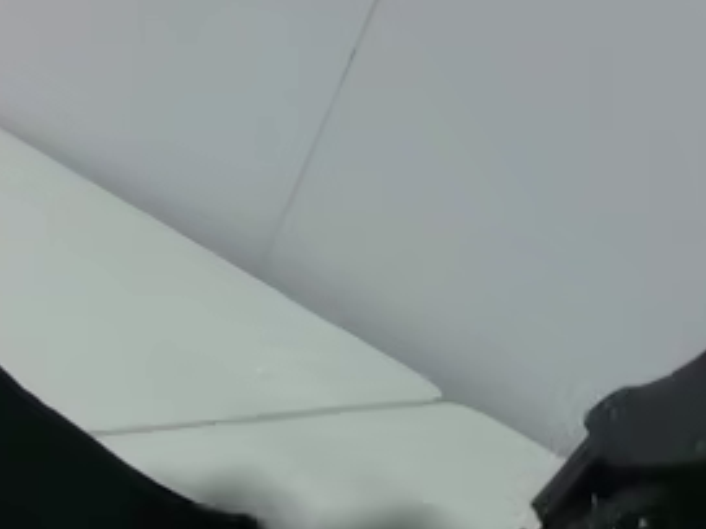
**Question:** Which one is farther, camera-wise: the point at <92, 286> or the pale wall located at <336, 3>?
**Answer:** pale wall located at <336, 3>

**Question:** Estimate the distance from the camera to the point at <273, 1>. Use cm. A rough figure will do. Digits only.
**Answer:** 107

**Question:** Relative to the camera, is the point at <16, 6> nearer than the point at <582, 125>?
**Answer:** no

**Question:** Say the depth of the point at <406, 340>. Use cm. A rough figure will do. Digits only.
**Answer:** 103

